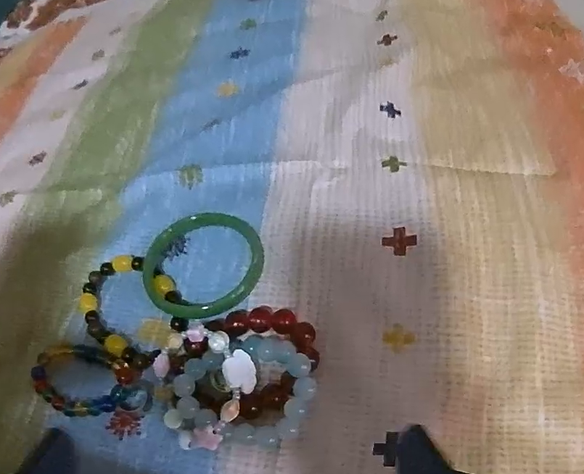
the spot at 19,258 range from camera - 31 centimetres
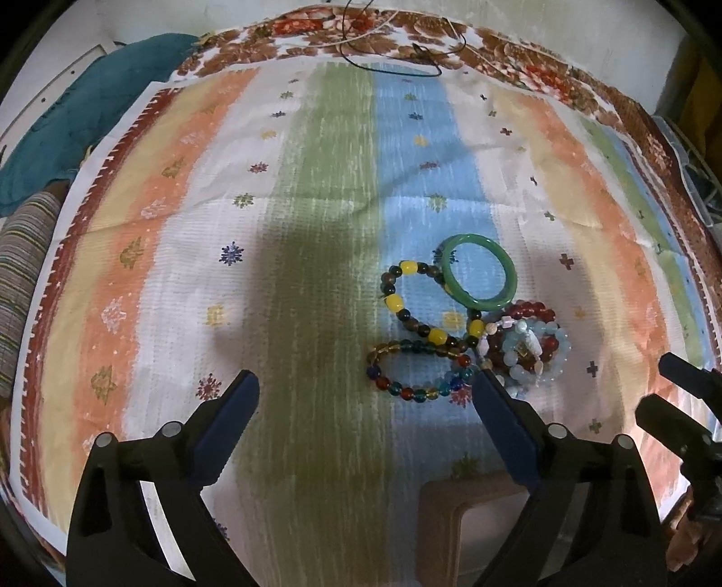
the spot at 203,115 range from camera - 32 centimetres
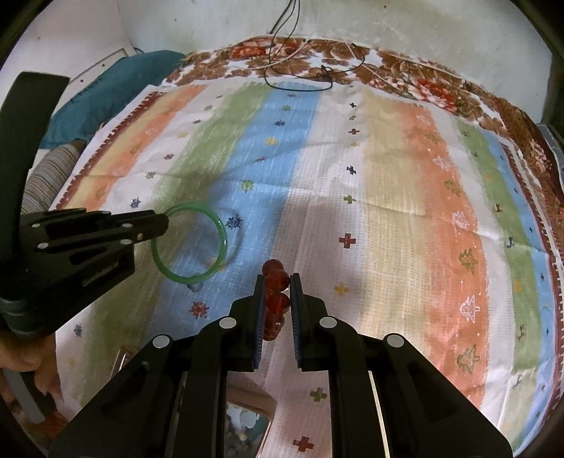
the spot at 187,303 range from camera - 22 centimetres
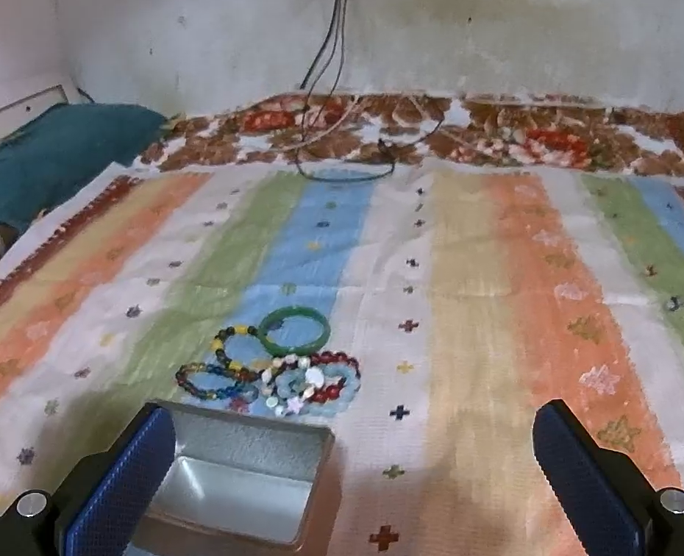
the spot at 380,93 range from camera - 107 centimetres
